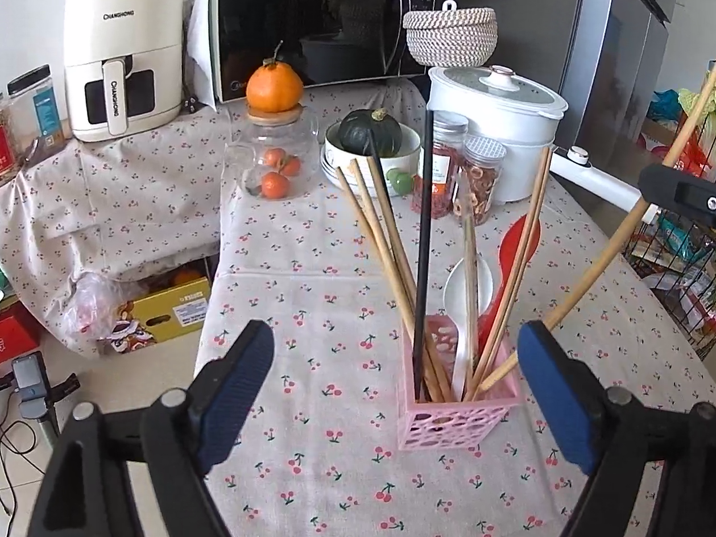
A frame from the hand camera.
Width of the dark squash at 360,129 please. Report lengths in centimeters. Number only. -> 9.5
i need the depth for the red spoon at 512,240
Report lengths in centimeters. Number only. -> 23.7
How far off is the dark squash at 360,129 from whoever took this picture? Report lengths in centimeters. Number only. -> 49.7
Determine the distance from the pink perforated holder at 423,425 to the white cooker at 509,109. Report lengths in centimeters. Number only. -> 39.9
